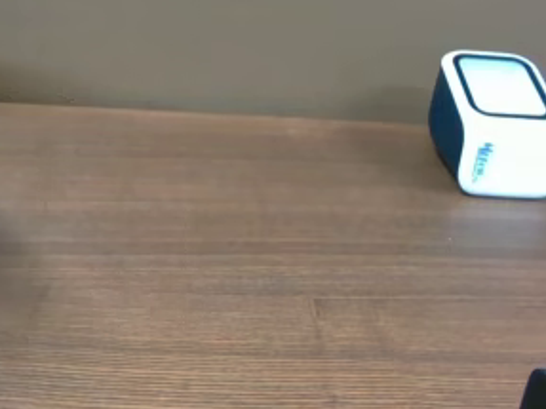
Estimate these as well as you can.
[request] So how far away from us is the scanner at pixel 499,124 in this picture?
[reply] Maybe 0.508 metres.
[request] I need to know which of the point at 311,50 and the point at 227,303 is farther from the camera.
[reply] The point at 311,50 is the farther one.
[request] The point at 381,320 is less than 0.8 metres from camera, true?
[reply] yes
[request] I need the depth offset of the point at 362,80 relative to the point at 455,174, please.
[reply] Around 0.102 metres deeper.
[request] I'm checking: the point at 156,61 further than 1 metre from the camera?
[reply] no
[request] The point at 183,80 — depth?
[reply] Somewhere near 0.613 metres.
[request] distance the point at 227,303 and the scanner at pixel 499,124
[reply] Just about 0.274 metres.
